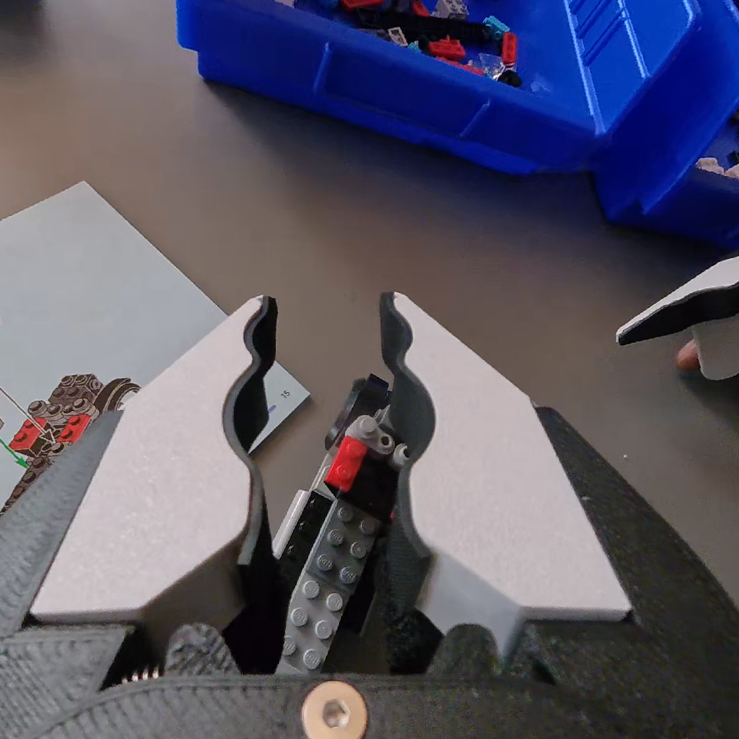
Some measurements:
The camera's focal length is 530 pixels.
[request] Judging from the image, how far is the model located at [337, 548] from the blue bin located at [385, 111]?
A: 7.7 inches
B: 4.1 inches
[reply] A
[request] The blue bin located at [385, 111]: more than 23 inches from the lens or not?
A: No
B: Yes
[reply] A
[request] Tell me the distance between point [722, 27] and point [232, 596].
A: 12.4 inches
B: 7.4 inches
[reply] A
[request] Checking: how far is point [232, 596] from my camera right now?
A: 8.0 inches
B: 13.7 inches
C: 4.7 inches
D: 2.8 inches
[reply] D
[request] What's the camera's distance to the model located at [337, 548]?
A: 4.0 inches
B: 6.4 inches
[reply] B
